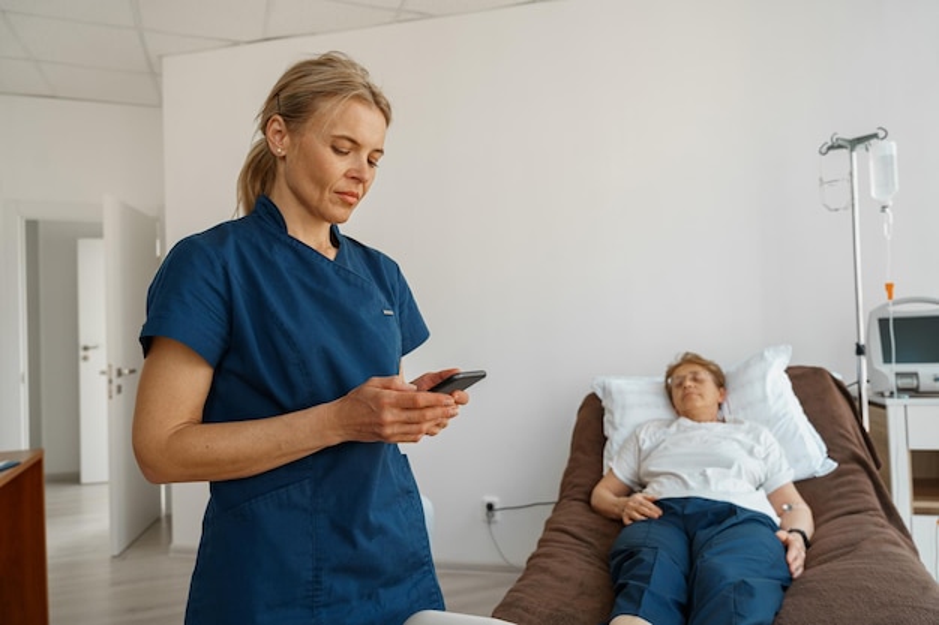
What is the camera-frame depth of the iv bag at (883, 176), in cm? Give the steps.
Edge pixels: (882, 139), (884, 204)
True size across the view ≈ 22.1 cm
Size in pixels = √((884 - 882)² + (204 - 139)²) = 65 px
Focal length ≈ 700 px
Depth = focal length · true size / size in pixels = 700 · 22.1 / 65 = 238.0 cm
